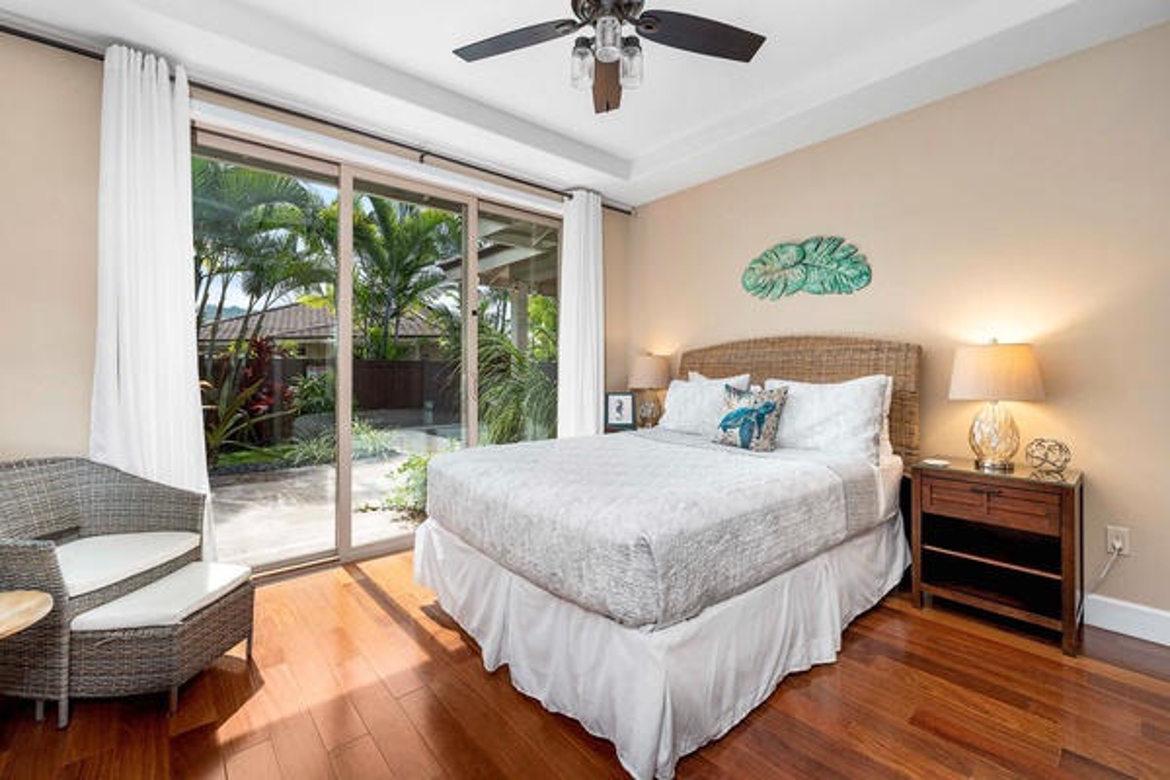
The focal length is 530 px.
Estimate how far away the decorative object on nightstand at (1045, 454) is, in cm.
246.9
